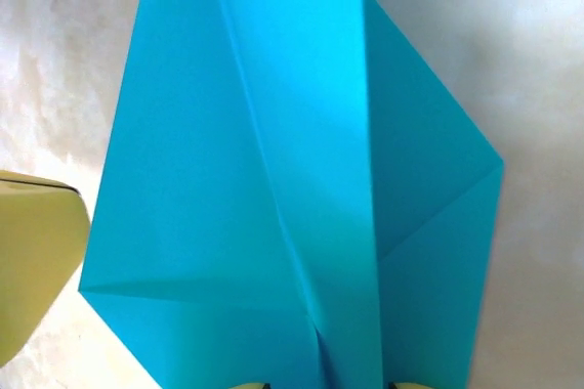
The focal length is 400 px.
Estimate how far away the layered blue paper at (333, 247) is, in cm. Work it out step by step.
True span ≈ 8.6 cm
Edges: (97, 202), (484, 276)
Span in pixels = √((484 − 97)² + (276 − 202)²) = 394 px
Distance = focal length × true span / span in pixels = 400 × 8.6 / 394 = 8.7 cm
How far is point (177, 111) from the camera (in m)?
0.088
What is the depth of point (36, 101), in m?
0.190
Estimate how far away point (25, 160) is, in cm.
20.6
